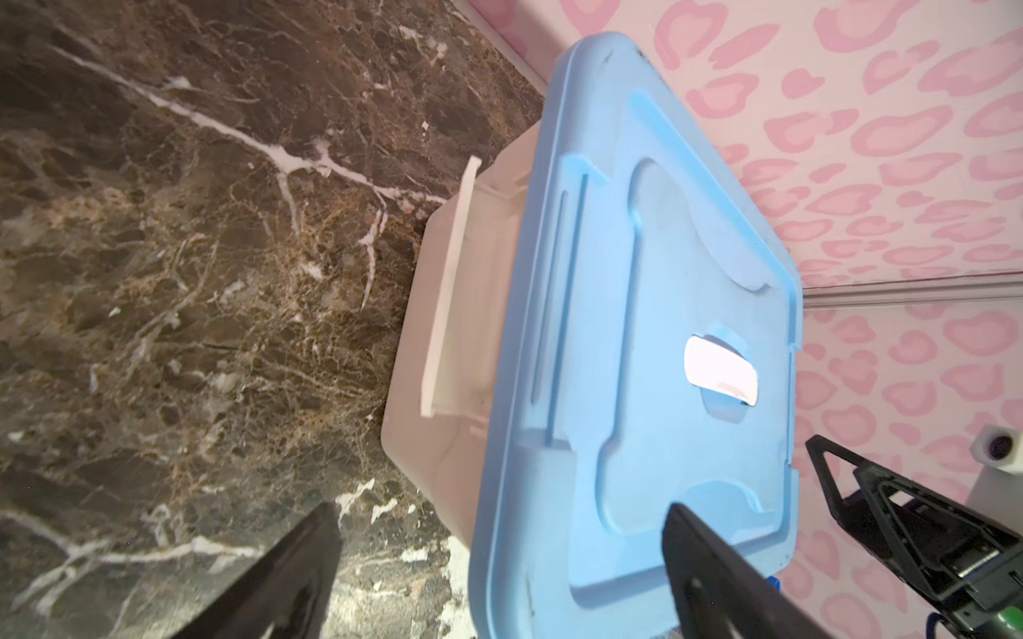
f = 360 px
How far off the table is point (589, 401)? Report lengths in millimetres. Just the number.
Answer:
179
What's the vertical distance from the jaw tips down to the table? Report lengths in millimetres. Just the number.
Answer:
189
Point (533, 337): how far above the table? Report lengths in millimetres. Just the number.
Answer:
176
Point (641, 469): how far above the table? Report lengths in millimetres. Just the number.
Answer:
180
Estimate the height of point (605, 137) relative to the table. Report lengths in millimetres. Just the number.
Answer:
182
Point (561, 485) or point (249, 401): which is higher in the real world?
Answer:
point (561, 485)
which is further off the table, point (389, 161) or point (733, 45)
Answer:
point (733, 45)
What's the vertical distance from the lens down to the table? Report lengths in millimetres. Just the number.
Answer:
264
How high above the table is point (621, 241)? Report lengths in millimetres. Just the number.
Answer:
178
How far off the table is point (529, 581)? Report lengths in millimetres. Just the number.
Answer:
181
